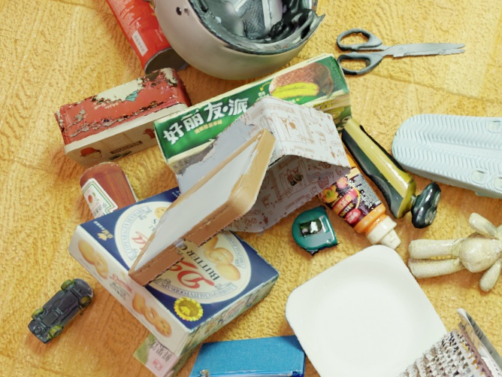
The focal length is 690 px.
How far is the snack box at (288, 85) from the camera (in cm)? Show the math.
Endpoints: (161, 153), (347, 83)
Physical size ≈ 25.3 cm
Size in the image = √((347 - 161)² + (153 - 83)²) = 199 px
Depth = focal length × physical size / size in the image = 690 × 25.3 / 199 = 87.7 cm
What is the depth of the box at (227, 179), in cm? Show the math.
Endpoints: (129, 275), (336, 127)
Physical size ≈ 28.3 cm
Size in the image = √((336 - 129)² + (275 - 127)²) = 254 px
Depth = focal length × physical size / size in the image = 690 × 28.3 / 254 = 76.9 cm
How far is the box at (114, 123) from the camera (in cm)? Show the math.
Endpoints: (63, 142), (187, 95)
Physical size ≈ 17.5 cm
Size in the image = √((187 - 63)² + (142 - 95)²) = 133 px
Depth = focal length × physical size / size in the image = 690 × 17.5 / 133 = 90.8 cm
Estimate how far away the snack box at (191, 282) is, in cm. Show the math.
Endpoints: (118, 209), (233, 320)
Physical size ≈ 19.1 cm
Size in the image = √((233 - 118)² + (320 - 209)²) = 160 px
Depth = focal length × physical size / size in the image = 690 × 19.1 / 160 = 82.4 cm
